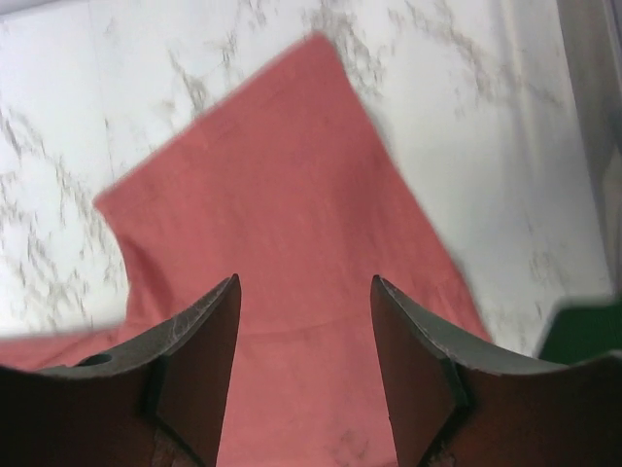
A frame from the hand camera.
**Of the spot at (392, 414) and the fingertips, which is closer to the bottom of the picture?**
the spot at (392, 414)

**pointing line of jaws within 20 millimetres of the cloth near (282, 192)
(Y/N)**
N

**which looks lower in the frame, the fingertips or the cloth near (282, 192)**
the fingertips

